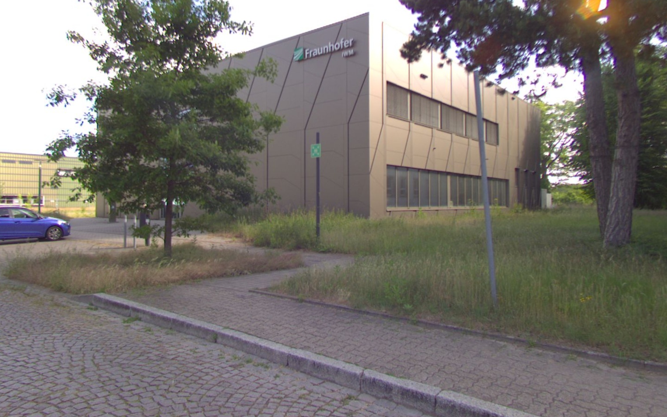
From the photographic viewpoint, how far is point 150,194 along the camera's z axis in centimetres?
943

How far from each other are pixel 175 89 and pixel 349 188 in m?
14.2

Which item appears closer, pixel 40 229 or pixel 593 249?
pixel 593 249

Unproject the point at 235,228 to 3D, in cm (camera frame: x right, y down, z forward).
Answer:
(-431, 82, 2003)

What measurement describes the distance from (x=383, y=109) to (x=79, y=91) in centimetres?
1532

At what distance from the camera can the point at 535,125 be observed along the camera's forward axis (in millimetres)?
44383

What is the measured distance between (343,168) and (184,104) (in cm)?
1265

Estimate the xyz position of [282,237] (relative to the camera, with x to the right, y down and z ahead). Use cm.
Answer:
(-167, 94, 1519)

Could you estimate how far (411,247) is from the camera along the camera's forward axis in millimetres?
12514

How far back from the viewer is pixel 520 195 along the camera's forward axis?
40388mm

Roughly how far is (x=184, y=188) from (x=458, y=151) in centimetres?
2196

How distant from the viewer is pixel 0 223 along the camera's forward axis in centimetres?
1685

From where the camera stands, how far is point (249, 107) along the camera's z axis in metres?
10.2

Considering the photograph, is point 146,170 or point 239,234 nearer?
point 146,170

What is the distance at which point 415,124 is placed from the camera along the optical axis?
2549 centimetres

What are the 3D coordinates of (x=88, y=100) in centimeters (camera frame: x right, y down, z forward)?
(-492, -211, 885)

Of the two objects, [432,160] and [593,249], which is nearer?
[593,249]

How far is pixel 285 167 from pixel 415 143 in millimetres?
7096

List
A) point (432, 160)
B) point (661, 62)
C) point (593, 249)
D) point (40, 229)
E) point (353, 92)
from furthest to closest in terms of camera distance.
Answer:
point (432, 160)
point (353, 92)
point (40, 229)
point (593, 249)
point (661, 62)

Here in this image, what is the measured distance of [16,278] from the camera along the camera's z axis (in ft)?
30.0

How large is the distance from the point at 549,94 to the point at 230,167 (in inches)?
249

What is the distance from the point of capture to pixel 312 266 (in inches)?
428

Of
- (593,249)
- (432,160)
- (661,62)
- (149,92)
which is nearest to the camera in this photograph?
(661,62)
